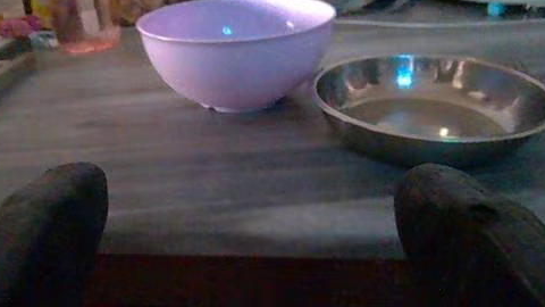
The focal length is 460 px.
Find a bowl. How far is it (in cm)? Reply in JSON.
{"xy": [233, 54], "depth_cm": 27.4}
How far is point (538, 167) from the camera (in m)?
0.240
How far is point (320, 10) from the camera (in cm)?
33.5
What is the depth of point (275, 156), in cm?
27.2
